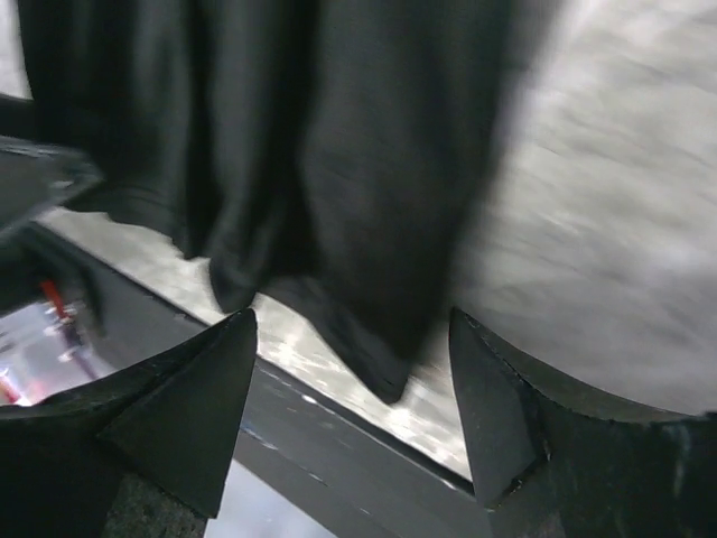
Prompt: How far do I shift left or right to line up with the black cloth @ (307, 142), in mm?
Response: Roughly 14 mm left.

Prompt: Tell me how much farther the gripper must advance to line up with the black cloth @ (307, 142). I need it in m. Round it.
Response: 0.04 m along the approach axis.

